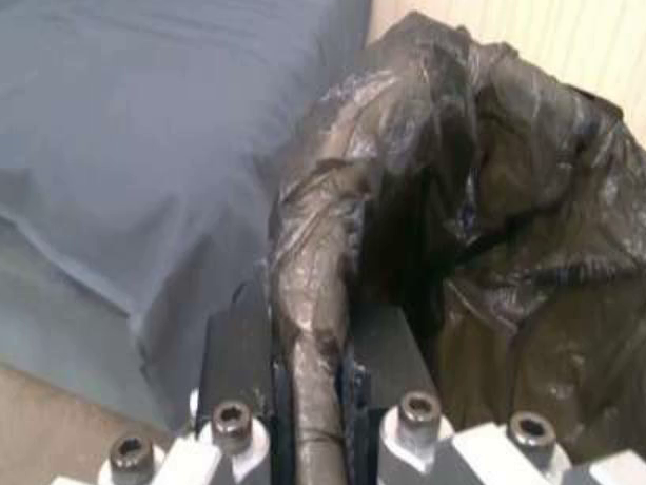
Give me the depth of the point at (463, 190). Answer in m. approx. 0.203 m
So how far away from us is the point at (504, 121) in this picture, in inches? approx. 7.8 in
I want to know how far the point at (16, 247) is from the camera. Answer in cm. approx. 45.1 cm
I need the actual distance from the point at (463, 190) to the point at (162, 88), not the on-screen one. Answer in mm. approx. 395 mm
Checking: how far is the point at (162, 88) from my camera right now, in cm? approx. 51.8 cm
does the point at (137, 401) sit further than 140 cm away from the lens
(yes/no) no
